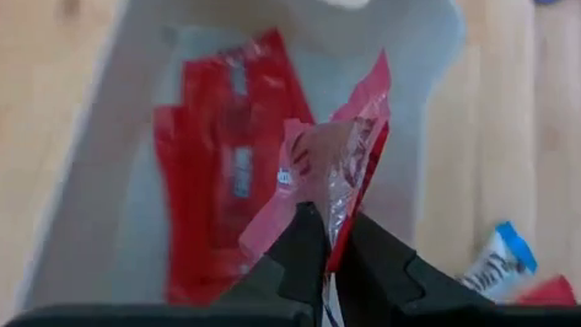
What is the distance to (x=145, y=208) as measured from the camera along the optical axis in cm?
19.9

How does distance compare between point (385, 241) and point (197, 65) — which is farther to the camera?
point (197, 65)

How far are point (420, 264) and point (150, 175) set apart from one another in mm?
162

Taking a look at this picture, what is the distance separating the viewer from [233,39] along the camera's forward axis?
0.222 meters

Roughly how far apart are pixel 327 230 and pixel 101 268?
13.9 cm

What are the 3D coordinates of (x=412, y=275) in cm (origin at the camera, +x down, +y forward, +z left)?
(1.9, 6.7, -2.0)

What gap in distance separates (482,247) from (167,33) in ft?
0.726

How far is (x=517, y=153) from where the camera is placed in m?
0.268

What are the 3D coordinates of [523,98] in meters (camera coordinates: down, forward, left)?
(-0.046, 0.280, -0.166)

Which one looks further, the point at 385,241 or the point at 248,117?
the point at 248,117

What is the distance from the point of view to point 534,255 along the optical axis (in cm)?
25.4

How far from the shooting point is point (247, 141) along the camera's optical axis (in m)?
0.201

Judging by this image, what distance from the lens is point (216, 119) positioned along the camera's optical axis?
20.1 cm

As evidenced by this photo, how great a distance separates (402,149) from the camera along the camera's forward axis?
200mm

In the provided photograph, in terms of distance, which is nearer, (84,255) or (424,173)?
(84,255)

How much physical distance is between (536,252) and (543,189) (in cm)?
4.3

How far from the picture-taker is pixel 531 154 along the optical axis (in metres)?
0.271

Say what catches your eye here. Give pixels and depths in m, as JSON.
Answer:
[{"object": "red candy packet", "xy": [328, 160], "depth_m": 0.103}]
